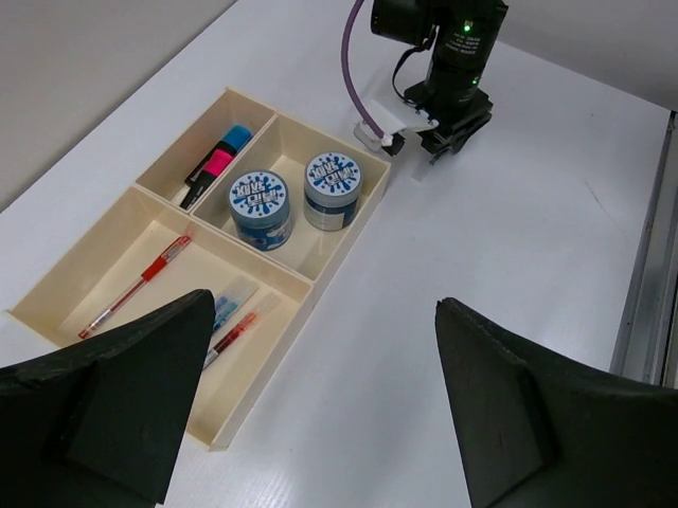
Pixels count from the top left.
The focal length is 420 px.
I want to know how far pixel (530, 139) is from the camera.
about 58.9 cm
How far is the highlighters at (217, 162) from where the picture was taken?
about 50.1 cm
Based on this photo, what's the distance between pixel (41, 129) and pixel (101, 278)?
about 20.0 cm
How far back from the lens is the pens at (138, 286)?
about 45.2 cm
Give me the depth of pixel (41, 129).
about 48.7 cm
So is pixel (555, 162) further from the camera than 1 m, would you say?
no
